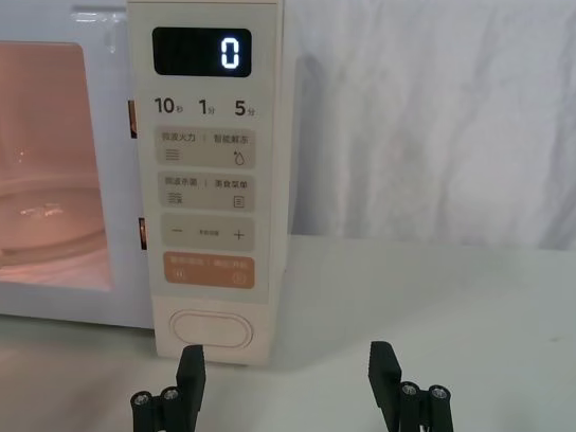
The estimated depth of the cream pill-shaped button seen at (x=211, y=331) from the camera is 0.284 m.
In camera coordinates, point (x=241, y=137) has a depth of 0.233 m.
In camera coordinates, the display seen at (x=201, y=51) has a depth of 0.218 m.
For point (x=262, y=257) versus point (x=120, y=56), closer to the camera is point (x=120, y=56).
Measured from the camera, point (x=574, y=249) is 0.604 m away.
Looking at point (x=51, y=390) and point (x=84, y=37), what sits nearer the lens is point (x=84, y=37).
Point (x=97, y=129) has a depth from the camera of 0.237 m.
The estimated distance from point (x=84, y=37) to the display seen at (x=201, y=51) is 0.065 m.
